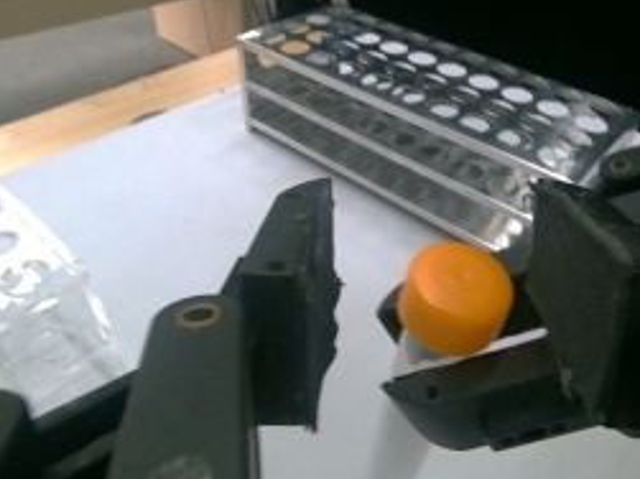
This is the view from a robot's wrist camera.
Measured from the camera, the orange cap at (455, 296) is 117 millimetres away.
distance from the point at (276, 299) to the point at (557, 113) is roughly 279 millimetres
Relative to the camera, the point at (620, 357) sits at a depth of 74 millimetres.
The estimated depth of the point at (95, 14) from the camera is 1478 millimetres.
